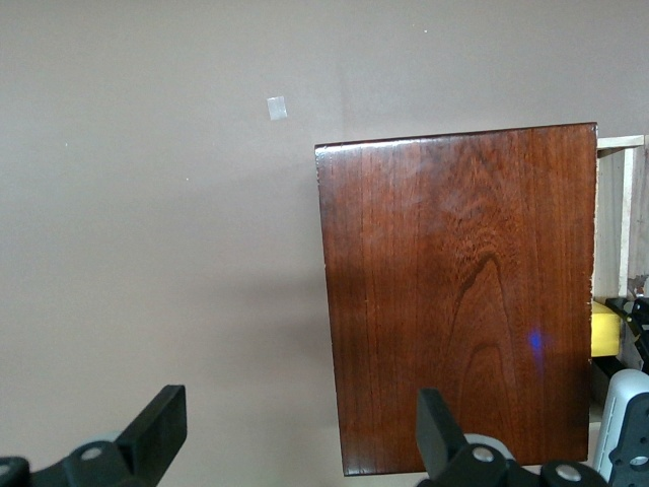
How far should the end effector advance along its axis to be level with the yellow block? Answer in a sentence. Measured along the approach axis, the fingertips are short of the yellow block by 23.6 centimetres.
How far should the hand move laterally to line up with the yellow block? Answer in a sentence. The lateral move that lines the hand up with the yellow block is 29.7 centimetres right.
